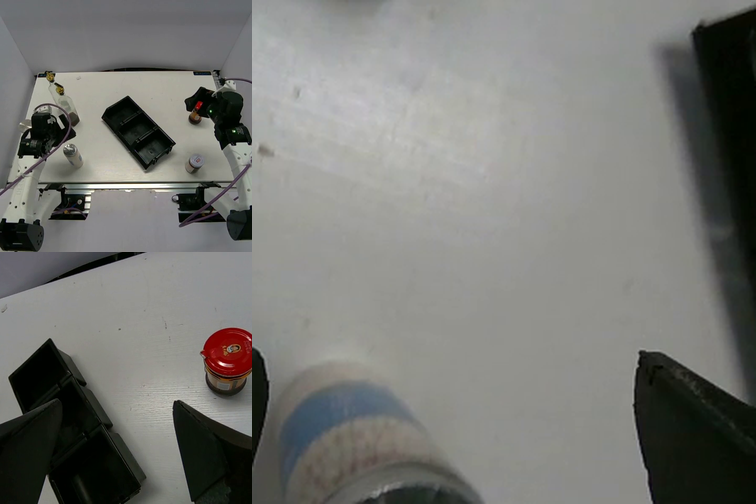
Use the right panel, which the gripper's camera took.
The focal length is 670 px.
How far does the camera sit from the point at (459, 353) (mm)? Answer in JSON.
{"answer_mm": 332}

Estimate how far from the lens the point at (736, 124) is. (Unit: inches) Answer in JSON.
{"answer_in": 13.8}

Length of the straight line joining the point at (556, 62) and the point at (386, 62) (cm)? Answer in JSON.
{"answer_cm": 8.7}

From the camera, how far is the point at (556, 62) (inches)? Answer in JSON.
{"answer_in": 13.5}

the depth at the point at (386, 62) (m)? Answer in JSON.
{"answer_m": 0.310}

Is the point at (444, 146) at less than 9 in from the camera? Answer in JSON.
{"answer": false}

